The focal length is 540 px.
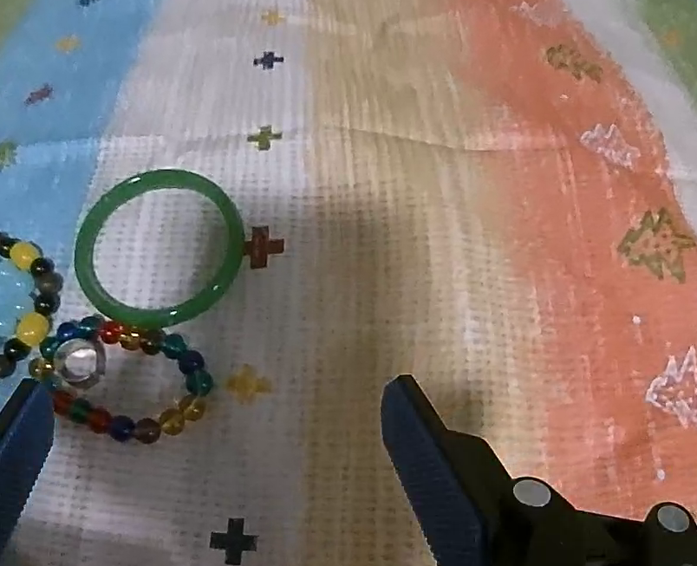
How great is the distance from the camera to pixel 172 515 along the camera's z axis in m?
0.160

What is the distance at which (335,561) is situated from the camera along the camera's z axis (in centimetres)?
15.6

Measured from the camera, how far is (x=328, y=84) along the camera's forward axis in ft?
0.872

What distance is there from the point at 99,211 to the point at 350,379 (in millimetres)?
133

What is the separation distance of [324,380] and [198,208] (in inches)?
3.68

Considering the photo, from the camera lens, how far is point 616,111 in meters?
0.277

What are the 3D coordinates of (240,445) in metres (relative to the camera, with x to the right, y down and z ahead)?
(-0.035, 0.056, 0.175)

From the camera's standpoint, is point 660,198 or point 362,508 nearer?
point 362,508

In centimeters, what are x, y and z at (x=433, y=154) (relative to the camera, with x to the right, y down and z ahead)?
(4.1, -5.9, 24.4)

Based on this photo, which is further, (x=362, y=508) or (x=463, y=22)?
(x=463, y=22)

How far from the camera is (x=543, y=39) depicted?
308 millimetres

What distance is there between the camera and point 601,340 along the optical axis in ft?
0.674

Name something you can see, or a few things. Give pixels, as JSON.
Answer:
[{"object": "multicoloured glass bead bracelet", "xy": [133, 379]}, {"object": "green bangle", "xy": [156, 244]}]

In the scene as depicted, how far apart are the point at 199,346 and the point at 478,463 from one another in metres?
0.132

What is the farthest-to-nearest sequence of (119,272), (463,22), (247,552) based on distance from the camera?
1. (463,22)
2. (119,272)
3. (247,552)

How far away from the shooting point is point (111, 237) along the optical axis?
0.212 m

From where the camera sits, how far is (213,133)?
24.4cm

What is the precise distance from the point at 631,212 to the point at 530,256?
0.070 meters
